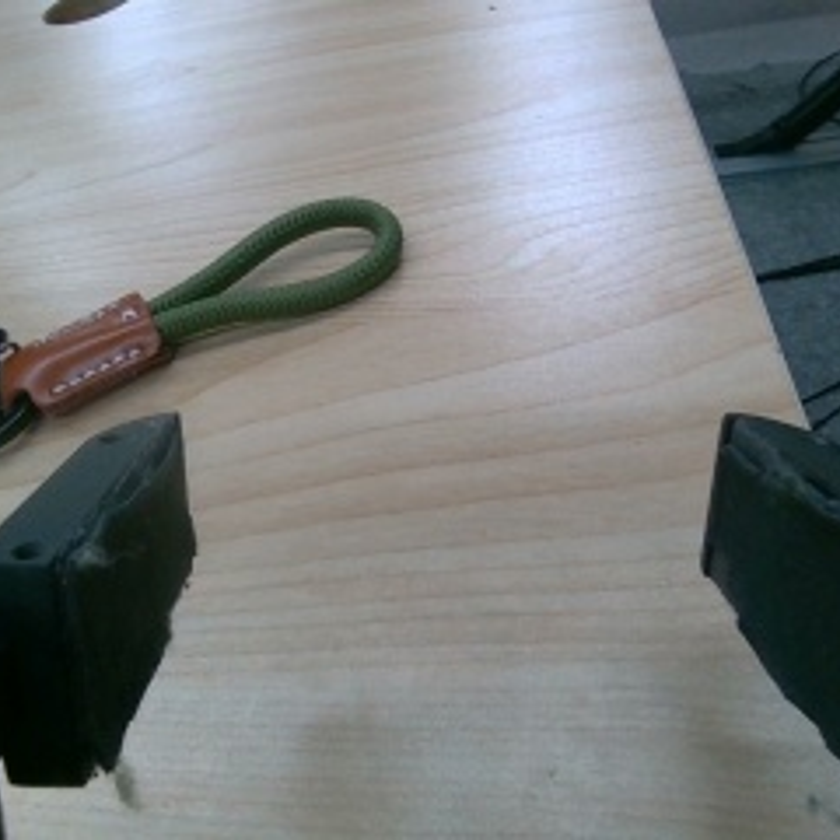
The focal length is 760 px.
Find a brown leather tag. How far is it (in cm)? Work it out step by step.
Position in the image: (64, 369)
Edges: (4, 400), (152, 326)
Size in the image = √((152 − 4)² + (400 − 326)²) = 165 px
Real size ≈ 3.7 cm
Depth = focal length × real size / size in the image = 760 × 3.7 / 165 = 17.0 cm
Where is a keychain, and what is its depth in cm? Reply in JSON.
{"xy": [8, 383], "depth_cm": 17.6}
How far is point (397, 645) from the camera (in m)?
0.13
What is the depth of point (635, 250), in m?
0.18
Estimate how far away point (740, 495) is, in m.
0.09
